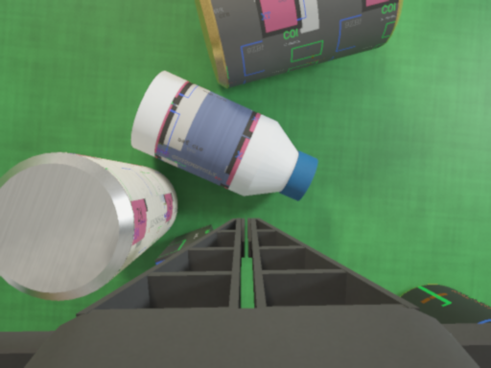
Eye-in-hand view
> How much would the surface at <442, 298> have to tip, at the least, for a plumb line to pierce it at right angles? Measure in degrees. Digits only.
90
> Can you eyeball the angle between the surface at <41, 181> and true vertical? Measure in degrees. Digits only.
90
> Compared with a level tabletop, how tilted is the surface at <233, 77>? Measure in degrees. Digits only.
74
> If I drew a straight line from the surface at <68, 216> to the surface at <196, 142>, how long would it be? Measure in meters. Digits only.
0.10
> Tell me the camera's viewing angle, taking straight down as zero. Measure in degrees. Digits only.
3
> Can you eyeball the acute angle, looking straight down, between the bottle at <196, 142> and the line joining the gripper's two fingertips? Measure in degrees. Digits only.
25
